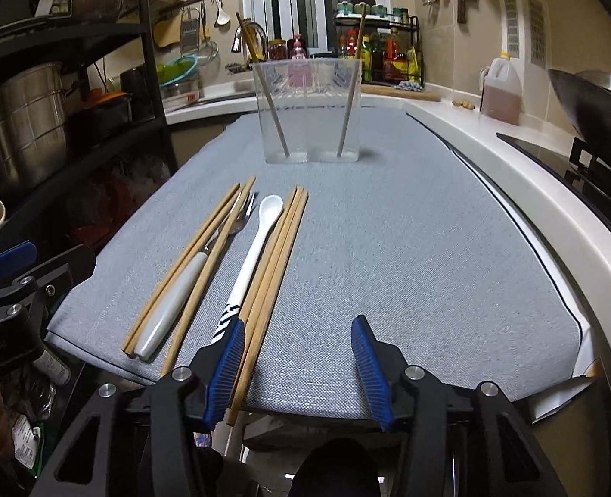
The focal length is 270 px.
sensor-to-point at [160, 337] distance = 14.6 cm
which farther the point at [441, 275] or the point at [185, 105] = the point at [185, 105]
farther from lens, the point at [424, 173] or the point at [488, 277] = the point at [424, 173]
